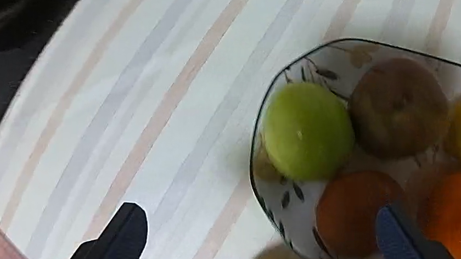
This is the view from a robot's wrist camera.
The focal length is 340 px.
Poking the green apple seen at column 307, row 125 so it moves away from the image's vertical centre line: right or left side?
Left
Moving the green apple which way, left or right, would make it more off-centre in the picture?
Right
